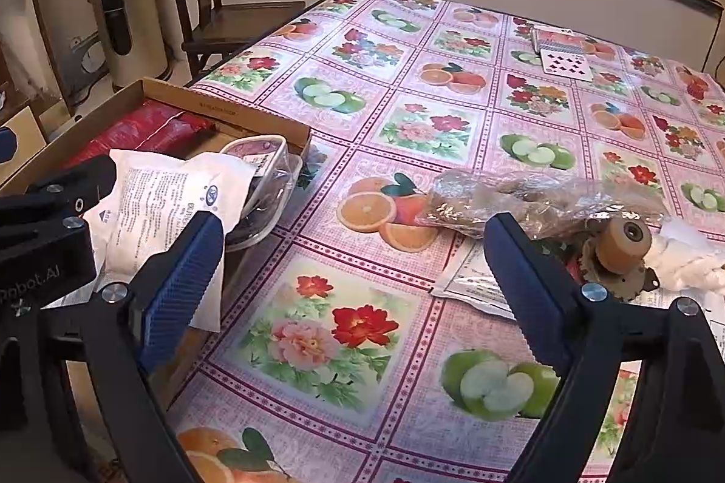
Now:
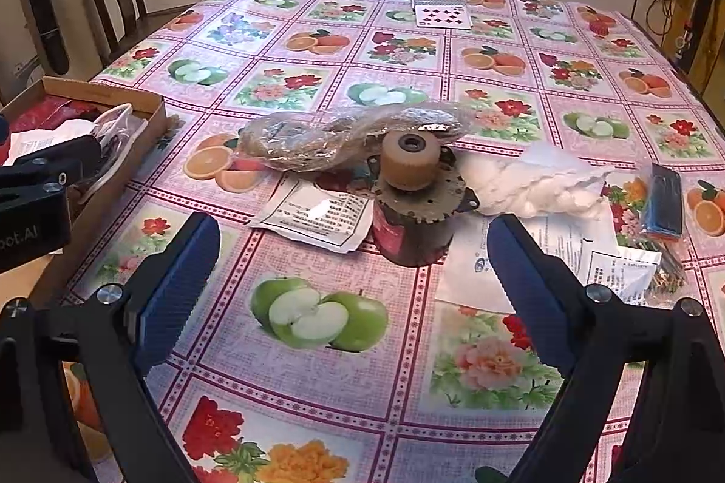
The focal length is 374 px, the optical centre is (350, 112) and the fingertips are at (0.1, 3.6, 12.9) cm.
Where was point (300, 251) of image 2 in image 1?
[485, 321]
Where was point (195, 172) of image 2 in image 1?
[353, 222]
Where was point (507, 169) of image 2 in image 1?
[668, 248]
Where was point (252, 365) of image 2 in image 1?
[447, 441]
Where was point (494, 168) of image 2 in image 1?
[658, 246]
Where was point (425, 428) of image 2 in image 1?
[592, 478]
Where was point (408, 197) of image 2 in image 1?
[609, 277]
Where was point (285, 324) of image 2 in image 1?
[477, 398]
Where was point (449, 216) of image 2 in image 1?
[637, 295]
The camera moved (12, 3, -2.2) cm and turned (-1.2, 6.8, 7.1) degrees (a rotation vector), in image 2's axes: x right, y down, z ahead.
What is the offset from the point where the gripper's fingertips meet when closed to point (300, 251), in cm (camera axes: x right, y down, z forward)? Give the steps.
In image 1: (485, 321)
Lens distortion: too large to triangulate
Depth by eye ≈ 25.5 cm
Right of the camera ≈ -3.6 cm
Down from the camera ≈ 10.0 cm
Offset = (right, down, depth) - fingertips = (-3.6, 10.0, 25.5) - (0.1, 3.6, 12.9) = (-3.7, 6.4, 12.6) cm
Between the fingers? no
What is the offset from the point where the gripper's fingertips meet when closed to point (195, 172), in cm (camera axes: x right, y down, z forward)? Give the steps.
In image 1: (353, 222)
Lens distortion: too large to triangulate
Depth by eye ≈ 31.9 cm
Right of the camera ≈ -14.2 cm
Down from the camera ≈ 5.5 cm
Offset = (right, down, depth) - fingertips = (-14.2, 5.5, 31.9) - (0.1, 3.6, 12.9) = (-14.3, 1.9, 19.0) cm
Between the fingers? no
